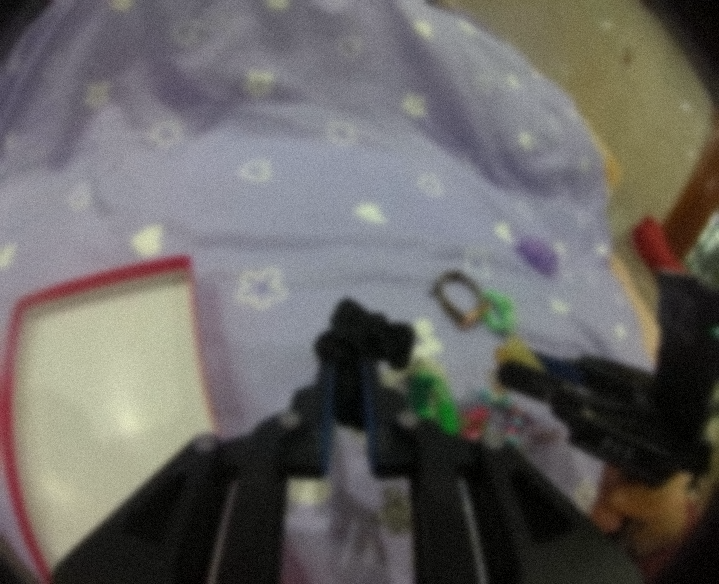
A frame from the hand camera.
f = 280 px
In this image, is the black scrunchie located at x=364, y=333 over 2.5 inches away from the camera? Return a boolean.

true

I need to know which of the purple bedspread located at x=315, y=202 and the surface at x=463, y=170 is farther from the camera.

the surface at x=463, y=170

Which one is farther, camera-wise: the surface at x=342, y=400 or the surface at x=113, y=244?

the surface at x=113, y=244

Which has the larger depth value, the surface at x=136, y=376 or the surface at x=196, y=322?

the surface at x=196, y=322

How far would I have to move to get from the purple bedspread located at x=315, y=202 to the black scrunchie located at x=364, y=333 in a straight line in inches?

about 8.0 inches

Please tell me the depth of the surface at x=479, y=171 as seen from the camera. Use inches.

about 16.8 inches

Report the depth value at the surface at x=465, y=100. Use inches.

about 13.9 inches

